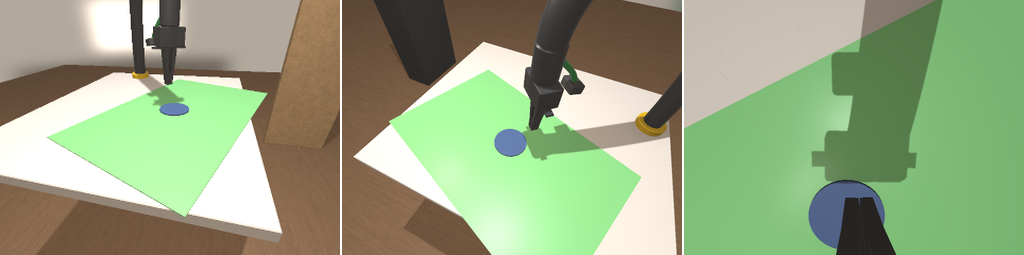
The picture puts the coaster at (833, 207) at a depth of 0.20m.
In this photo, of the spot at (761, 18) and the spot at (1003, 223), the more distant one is the spot at (1003, 223).
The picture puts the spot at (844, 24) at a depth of 0.17m.
